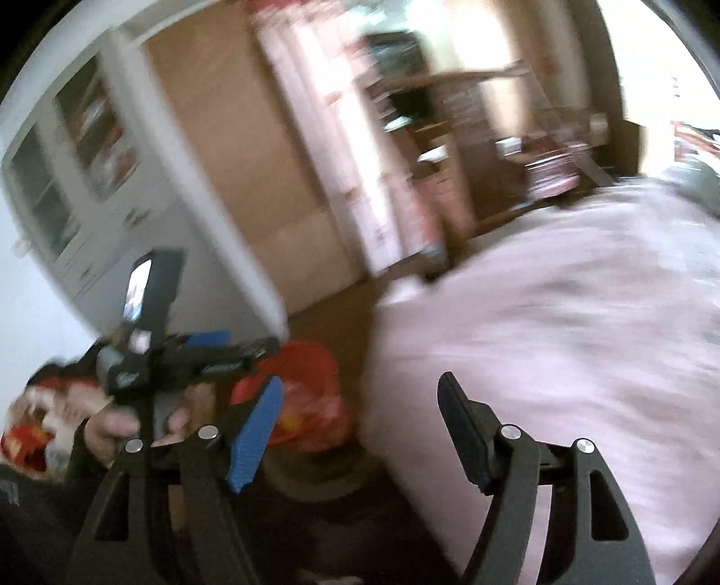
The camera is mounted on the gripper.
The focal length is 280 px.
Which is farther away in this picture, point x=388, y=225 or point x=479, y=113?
point x=388, y=225
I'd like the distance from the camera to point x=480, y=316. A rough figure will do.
Approximately 19 cm.
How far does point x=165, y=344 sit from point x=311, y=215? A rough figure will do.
Approximately 138 cm.
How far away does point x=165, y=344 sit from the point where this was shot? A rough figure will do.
About 17 cm from the camera.
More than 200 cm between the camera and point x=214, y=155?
no
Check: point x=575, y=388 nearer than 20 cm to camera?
yes
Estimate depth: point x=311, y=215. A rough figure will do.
Somewhere near 143 cm.
